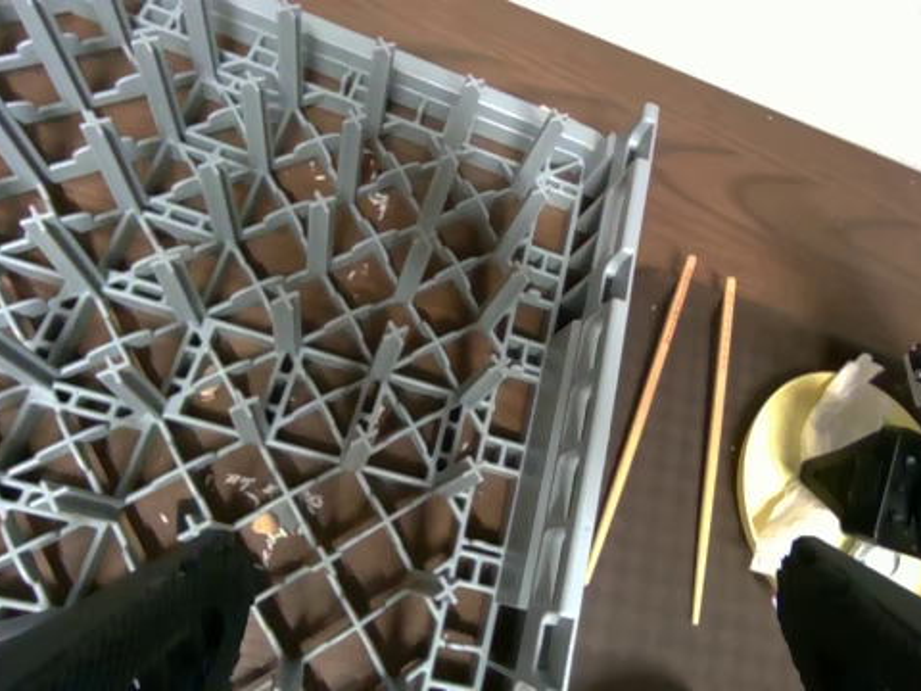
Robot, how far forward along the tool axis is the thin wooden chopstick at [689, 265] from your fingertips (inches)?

Looks like 15 in.

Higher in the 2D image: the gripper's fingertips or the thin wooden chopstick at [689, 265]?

The thin wooden chopstick at [689, 265] is higher in the 2D image.

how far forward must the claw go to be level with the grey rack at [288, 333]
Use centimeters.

About 22 cm.

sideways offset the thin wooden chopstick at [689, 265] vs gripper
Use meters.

Looks like 0.13 m right.

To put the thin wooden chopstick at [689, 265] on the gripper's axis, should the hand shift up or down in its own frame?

It's down.

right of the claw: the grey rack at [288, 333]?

no

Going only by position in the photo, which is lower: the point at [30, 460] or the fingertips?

The fingertips are lower in the photo.

